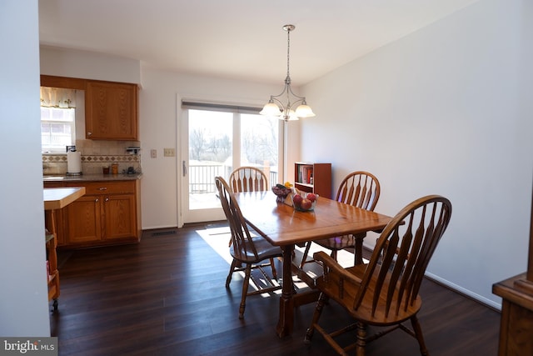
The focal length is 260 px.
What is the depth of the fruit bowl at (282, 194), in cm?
231.6
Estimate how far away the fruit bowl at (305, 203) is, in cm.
194.8
